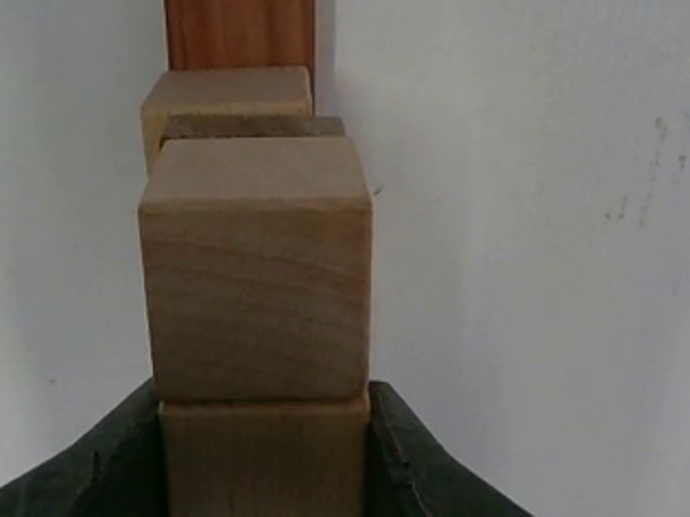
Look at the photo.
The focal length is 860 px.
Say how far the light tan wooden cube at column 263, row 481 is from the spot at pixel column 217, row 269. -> 3.4 cm
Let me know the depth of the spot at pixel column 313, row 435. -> 12.2 cm
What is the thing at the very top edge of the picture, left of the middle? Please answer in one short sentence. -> It is a reddish-brown piece of wood.
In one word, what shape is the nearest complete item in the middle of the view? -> Cube
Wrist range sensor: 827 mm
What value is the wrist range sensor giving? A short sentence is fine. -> The wrist range sensor reads 827 mm.
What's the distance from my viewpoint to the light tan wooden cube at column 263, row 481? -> 12.5 cm
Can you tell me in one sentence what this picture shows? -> Several wooden blocks, some stacked and some lined up behind, sit over a pale surface, with dark gripper fingers at the bottom of the view.
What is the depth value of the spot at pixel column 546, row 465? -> 23.8 cm
